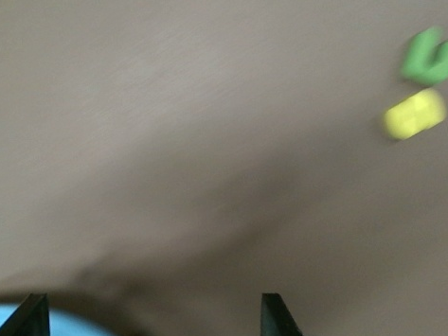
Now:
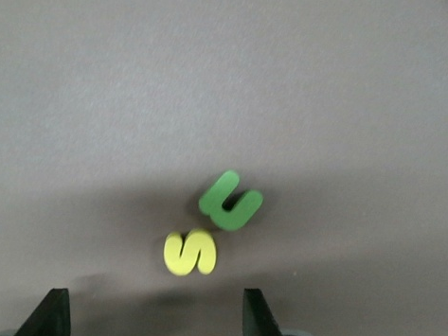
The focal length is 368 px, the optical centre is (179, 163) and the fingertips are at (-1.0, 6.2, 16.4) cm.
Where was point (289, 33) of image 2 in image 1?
out of view
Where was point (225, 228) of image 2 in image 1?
[441, 78]
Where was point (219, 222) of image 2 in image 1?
[435, 75]
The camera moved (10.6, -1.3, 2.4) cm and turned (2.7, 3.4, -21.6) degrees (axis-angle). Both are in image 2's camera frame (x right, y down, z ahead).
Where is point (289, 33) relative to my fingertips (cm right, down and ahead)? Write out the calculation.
Match in image 1: out of view, so can't triangulate
Depth ≈ 17.8 cm
Right of the camera = (x − centre x) × depth / focal length = (289 − 179) × 17.8 / 368 = 5.3 cm
Down from the camera = (y − centre y) × depth / focal length = (33 − 163) × 17.8 / 368 = -6.3 cm
Offset = (right, down, depth) − fingertips = (5.3, -6.3, 17.8) − (-1.0, 6.2, 16.4) = (6.3, -12.5, 1.4) cm
Is that point where the fingertips would close? no
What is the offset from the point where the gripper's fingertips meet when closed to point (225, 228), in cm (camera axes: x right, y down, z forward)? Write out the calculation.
Match in image 1: (441, 78)
Lens distortion: small
Corrected for the turn = (441, 78) rotated by (-2.7, -3.4, 21.6) degrees = (418, 192)
Disparity in x = 418 − 225 = 193 px
Pixels from centre = 418 − 179 = 239 px
Depth = (focal length × move right − pixels from centre × move ahead) / disparity = (368 × 10.6 − 239 × 2.4) / 193 = (3900.8 − 573.6) / 193 = 3327.2 / 193 = 17.2 cm
Right of the camera = (x − centre x) × depth / focal length = (225 − 179) × 17.2 / 368 = 2.1 cm
Down from the camera = (y − centre y) × depth / focal length = (228 − 163) × 17.2 / 368 = 3.0 cm
Offset = (right, down, depth) − fingertips = (2.1, 3.0, 17.2) − (-1.0, 6.2, 16.4) = (3.1, -3.2, 0.8) cm
Is that point where the fingertips would close? no
